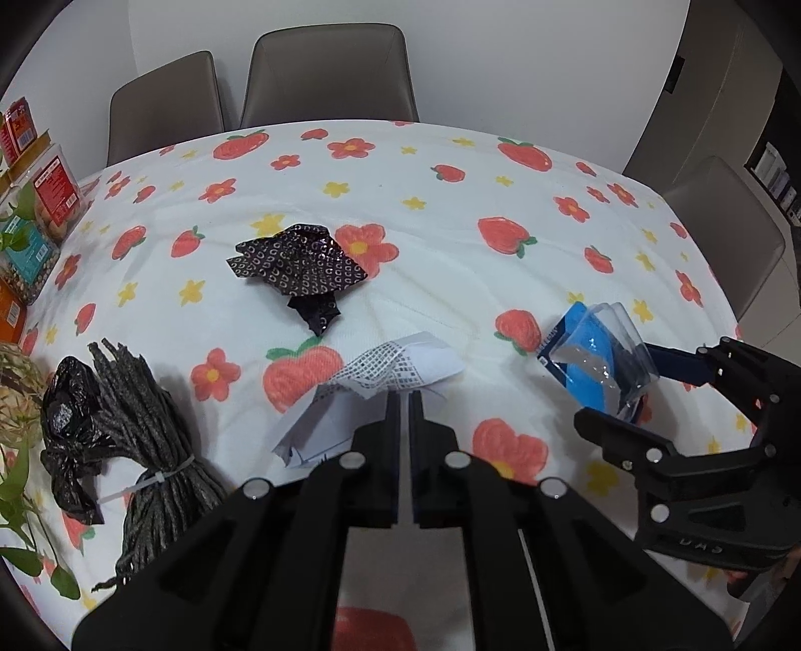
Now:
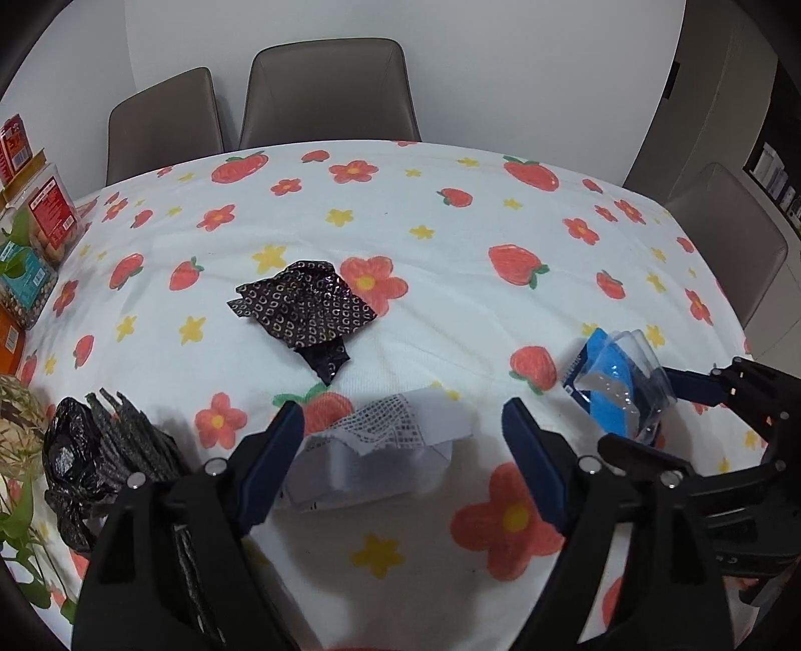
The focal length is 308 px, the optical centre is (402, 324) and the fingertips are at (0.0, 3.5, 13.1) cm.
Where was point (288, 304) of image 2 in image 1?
[284, 260]
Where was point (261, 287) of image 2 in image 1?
[259, 244]
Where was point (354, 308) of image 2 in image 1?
[346, 268]
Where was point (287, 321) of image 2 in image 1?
[282, 274]
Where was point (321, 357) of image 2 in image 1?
[313, 312]
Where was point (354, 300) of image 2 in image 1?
[346, 261]
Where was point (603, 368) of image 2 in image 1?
[580, 341]
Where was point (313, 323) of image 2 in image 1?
[307, 278]
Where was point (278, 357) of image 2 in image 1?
[273, 314]
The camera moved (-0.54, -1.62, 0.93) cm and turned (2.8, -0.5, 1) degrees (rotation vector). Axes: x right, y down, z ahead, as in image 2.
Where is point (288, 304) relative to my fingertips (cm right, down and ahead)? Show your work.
Match in image 1: (284, 260)
Lens distortion: too large to triangulate
Estimated depth ≈ 14.9 cm
Right of the camera ≈ -5.8 cm
Down from the camera ≈ -1.0 cm
From the fingertips = (right, down, depth) − fingertips = (-5.8, -1.0, 14.9) − (0.0, 3.5, 13.1) = (-5.8, -4.5, 1.8) cm
Would the fingertips close on that exact spot? no
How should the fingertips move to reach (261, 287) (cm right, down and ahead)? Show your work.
Match in image 1: (259, 244)
Lens distortion: too large to triangulate
Estimated depth ≈ 14.5 cm
Right of the camera ≈ -7.2 cm
Down from the camera ≈ -1.9 cm
From the fingertips = (right, down, depth) − fingertips = (-7.2, -1.9, 14.5) − (0.0, 3.5, 13.1) = (-7.2, -5.4, 1.4) cm
Would the fingertips close on that exact spot? no
